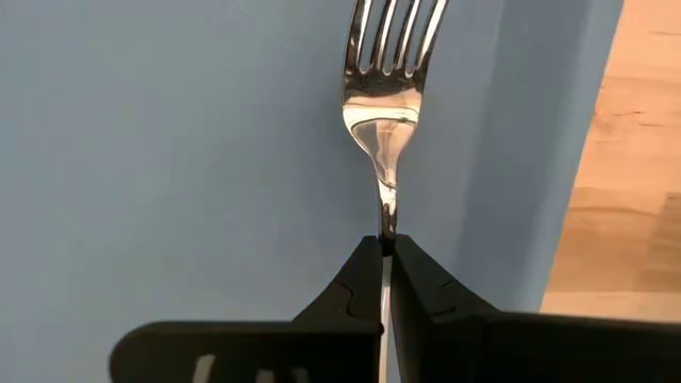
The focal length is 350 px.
Q1. Does the fork at (388, 97) sit beyond the 5 centimetres mark from the camera?
Options: Yes | No
A1. Yes

Q2. If I'm looking through this camera, how far away is the spot at (180, 231)?
Options: 5.6 centimetres | 2.8 centimetres | 23.5 centimetres | 11.5 centimetres
A2. 11.5 centimetres

Q3. Tell me the distance between the fork at (388, 97) and the spot at (384, 36). (Unit: cm)
A3. 1.6 centimetres.

Q4. Measure the spot at (121, 280) to the spot at (376, 206), straight line.
Options: 15.0 centimetres | 9.0 centimetres
A4. 9.0 centimetres

Q5. Estimate how far from the lens the spot at (376, 206) is.
Options: 2.5 centimetres | 11.8 centimetres | 5.4 centimetres
A5. 11.8 centimetres

